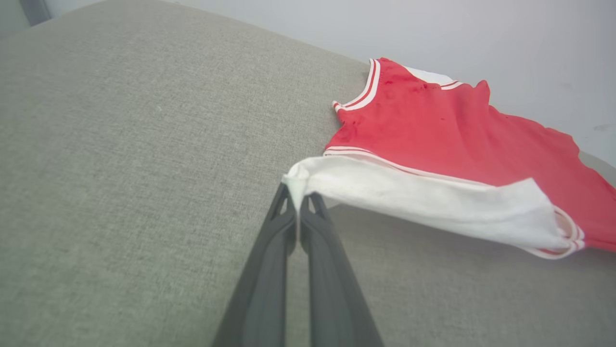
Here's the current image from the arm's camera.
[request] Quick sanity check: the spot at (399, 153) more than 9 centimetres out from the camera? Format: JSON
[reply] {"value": true}
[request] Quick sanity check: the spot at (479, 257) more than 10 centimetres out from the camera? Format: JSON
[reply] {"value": true}
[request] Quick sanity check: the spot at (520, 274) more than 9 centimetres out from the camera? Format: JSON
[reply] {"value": true}
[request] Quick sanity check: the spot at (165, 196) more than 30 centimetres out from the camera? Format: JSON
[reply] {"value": false}
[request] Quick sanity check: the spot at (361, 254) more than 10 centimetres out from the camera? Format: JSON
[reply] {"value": true}
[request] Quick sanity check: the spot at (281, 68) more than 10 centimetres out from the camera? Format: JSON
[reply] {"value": true}
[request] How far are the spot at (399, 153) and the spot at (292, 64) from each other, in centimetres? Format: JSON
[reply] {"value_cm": 17.2}
